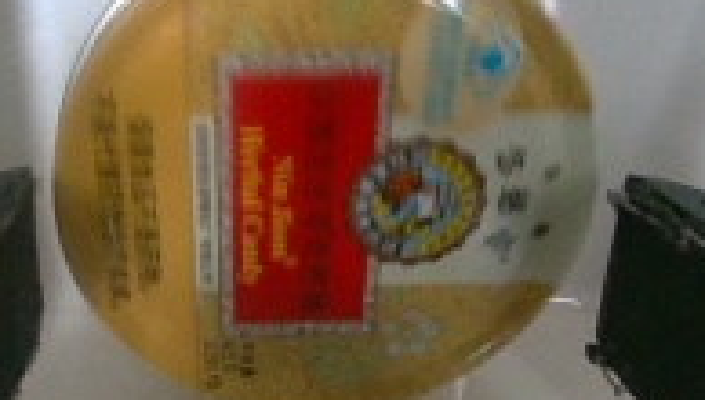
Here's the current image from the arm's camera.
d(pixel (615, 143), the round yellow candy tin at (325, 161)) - 6 centimeters
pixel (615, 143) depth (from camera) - 14 centimeters
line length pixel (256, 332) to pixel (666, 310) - 5 centimeters
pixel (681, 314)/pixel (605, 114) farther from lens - Pixel (605, 114)
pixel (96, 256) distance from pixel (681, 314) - 6 centimeters
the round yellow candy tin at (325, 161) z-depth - 10 centimeters
